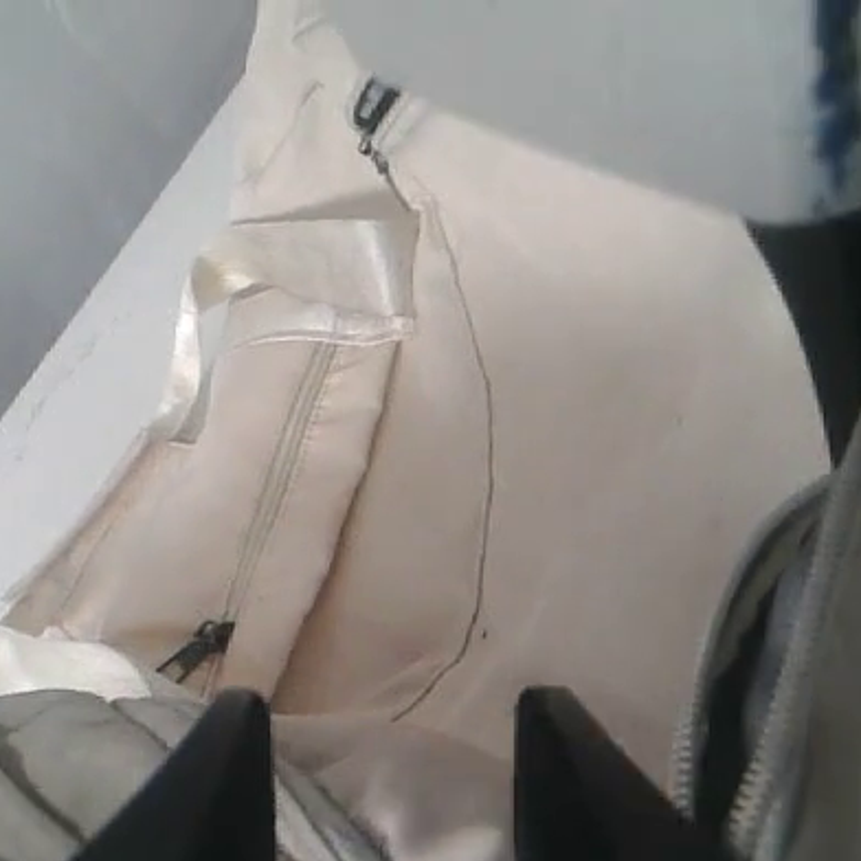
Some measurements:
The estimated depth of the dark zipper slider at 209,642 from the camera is 16.8 inches.
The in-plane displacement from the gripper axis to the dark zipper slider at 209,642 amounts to 2.6 inches to the left and 5.4 inches down.
